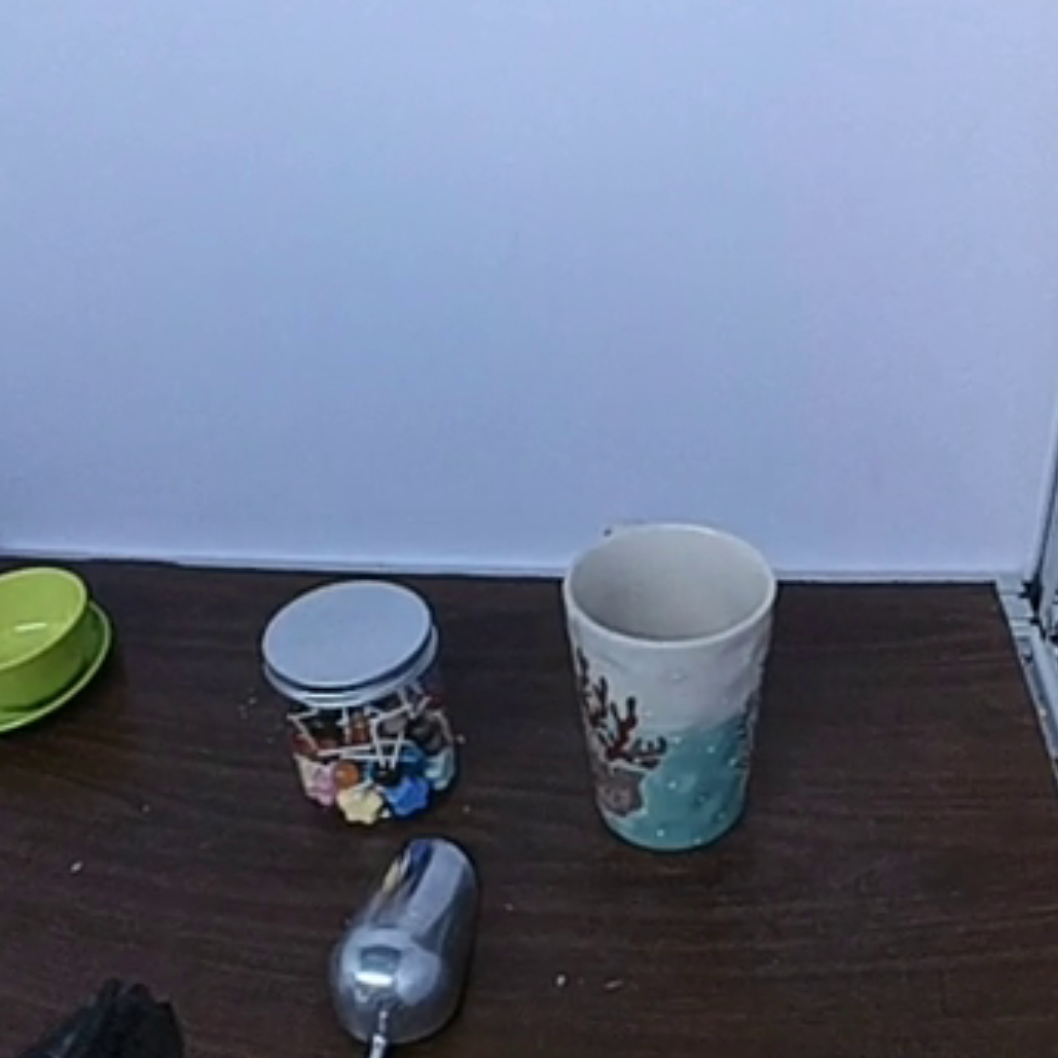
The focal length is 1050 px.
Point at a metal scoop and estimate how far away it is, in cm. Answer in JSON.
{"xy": [408, 945], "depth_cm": 40.6}
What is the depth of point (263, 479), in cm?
72.9
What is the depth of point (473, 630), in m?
0.65
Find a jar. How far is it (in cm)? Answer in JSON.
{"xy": [353, 652], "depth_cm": 48.0}
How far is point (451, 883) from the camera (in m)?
0.46
